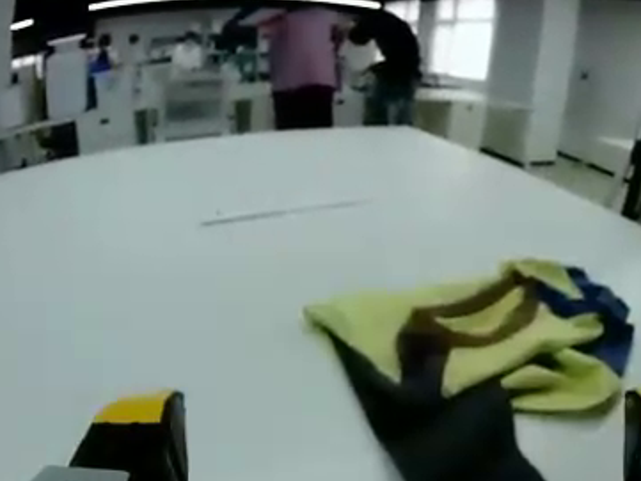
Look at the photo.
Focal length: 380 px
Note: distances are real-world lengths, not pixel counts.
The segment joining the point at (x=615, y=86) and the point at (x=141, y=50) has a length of 23.3ft.
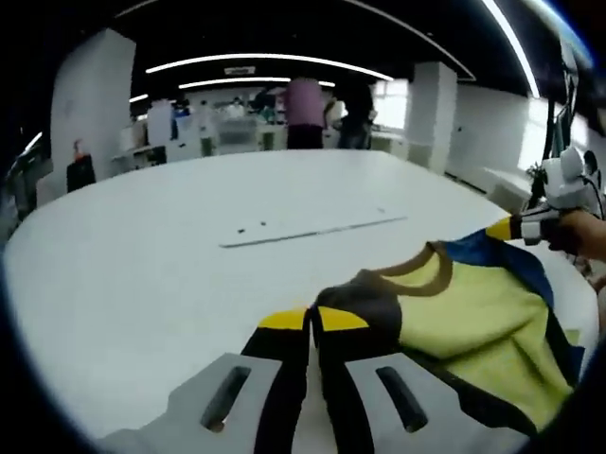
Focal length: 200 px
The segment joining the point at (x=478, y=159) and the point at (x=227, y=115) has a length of 15.7ft.
